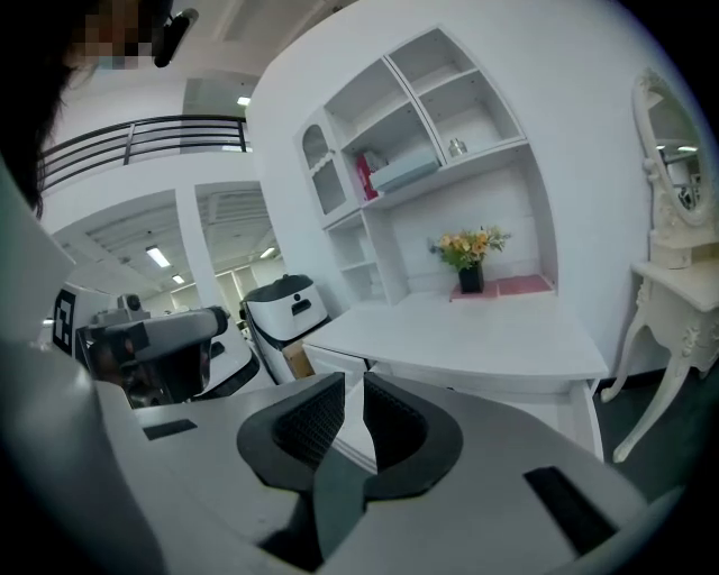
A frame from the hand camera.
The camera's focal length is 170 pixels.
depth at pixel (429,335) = 49 centimeters
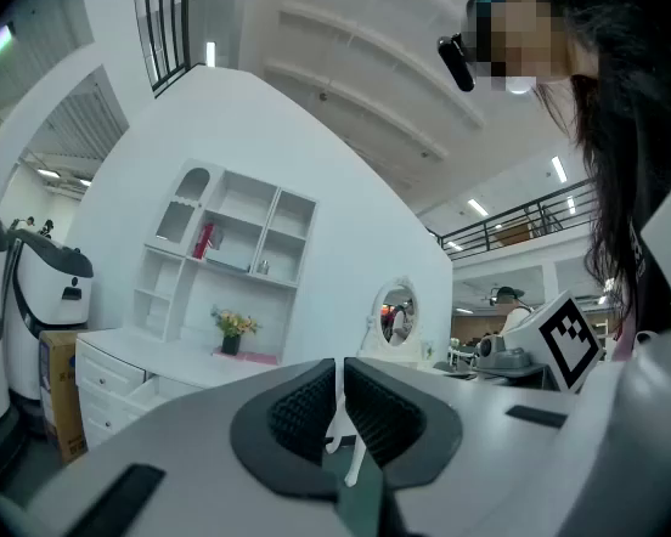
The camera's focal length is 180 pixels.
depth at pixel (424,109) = 333 centimeters
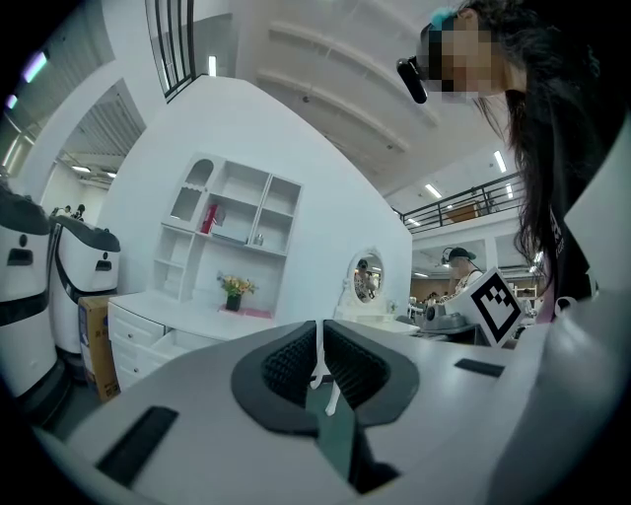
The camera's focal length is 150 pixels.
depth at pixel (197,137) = 104 centimeters
